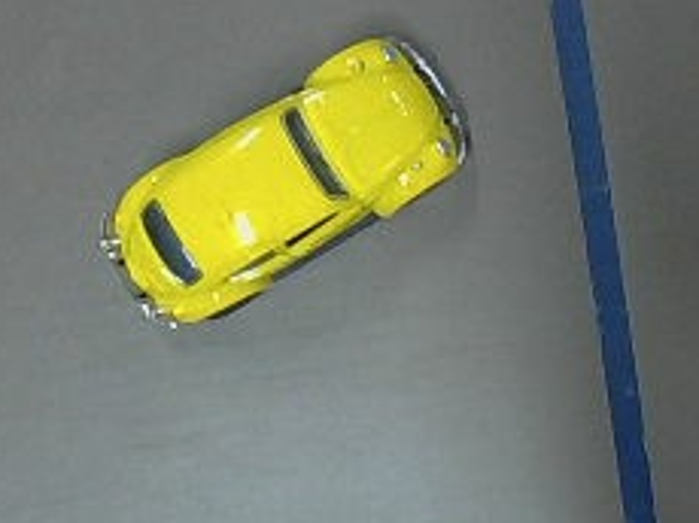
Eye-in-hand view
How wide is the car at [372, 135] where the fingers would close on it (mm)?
About 43mm
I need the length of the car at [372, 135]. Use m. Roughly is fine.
About 0.11m
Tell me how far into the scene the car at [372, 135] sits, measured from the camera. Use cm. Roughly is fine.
About 41cm
